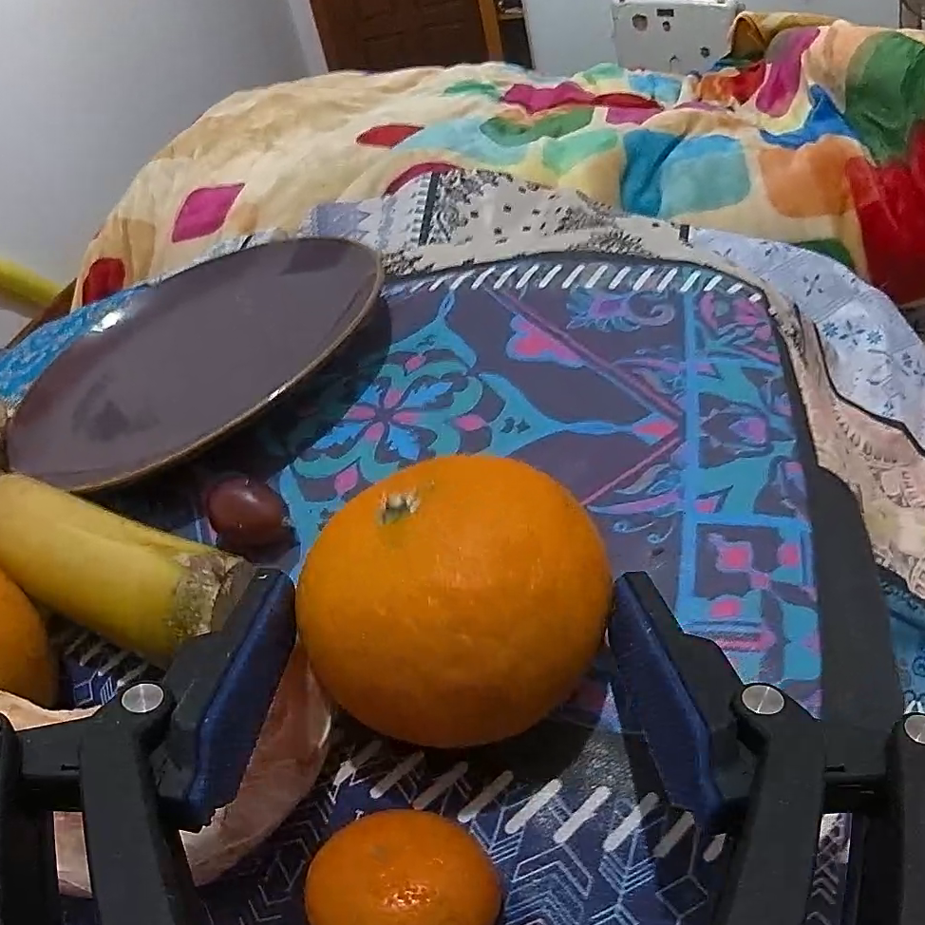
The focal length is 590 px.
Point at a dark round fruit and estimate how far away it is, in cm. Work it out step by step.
Pixel: (246, 511)
Edge pixels: (241, 476), (253, 548)
Apparent span = sqrt((253 - 241)^2 + (548 - 476)^2) = 73 px
Physical span: about 2.1 cm
Depth = focal length * physical span / apparent span = 590 * 2.1 / 73 = 17.0 cm
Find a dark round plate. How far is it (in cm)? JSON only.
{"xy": [193, 356], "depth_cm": 26.4}
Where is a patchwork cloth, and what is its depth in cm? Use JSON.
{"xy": [905, 155], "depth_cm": 36.4}
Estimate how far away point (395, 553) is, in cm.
9.5
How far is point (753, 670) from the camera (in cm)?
10.9
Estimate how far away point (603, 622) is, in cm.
10.0
